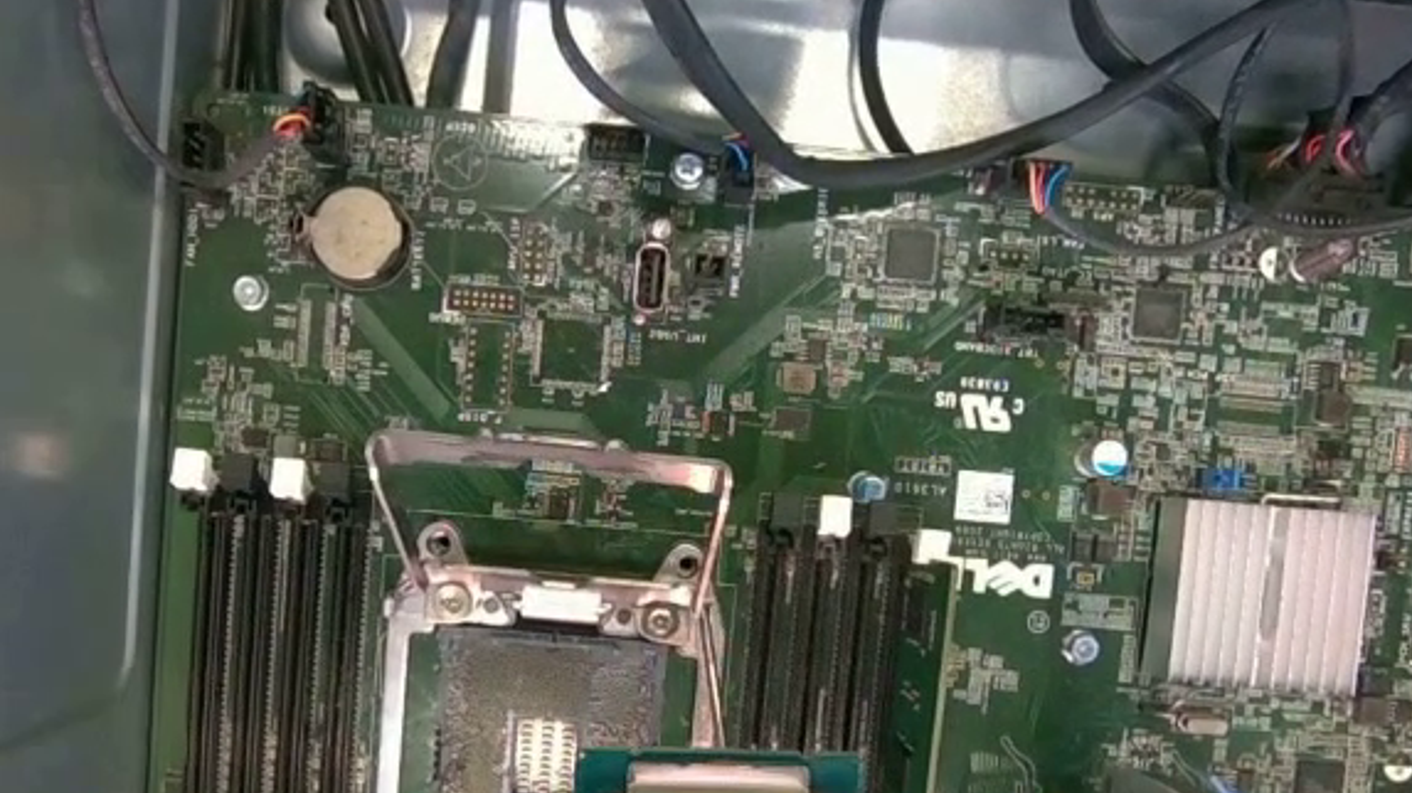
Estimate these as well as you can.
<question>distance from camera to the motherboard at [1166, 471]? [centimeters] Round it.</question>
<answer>The motherboard at [1166, 471] sits about 23 centimeters away.</answer>
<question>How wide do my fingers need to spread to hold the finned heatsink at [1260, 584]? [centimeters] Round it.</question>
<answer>I'd say 5 centimeters.</answer>
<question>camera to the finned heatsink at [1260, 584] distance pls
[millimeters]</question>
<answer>217 millimeters or so.</answer>
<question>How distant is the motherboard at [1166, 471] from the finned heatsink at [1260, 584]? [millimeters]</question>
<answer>My estimate is 32 millimeters.</answer>
